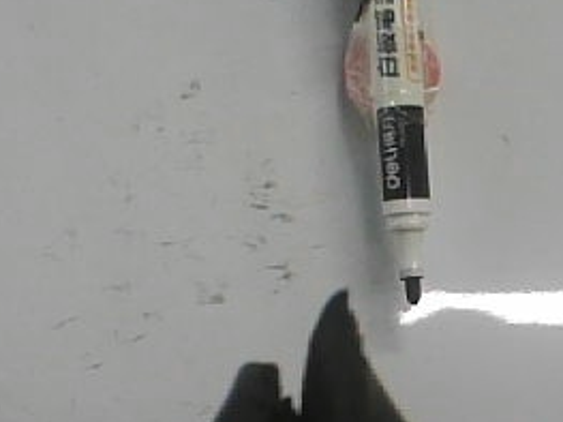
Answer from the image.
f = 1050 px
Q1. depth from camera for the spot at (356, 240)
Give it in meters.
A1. 0.318 meters.

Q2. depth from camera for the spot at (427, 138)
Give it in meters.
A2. 0.321 meters.

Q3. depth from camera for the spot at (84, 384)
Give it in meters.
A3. 0.320 meters.

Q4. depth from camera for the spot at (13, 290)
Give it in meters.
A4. 0.324 meters.

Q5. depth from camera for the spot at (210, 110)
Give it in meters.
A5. 0.325 meters.

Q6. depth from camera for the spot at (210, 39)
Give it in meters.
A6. 0.326 meters.

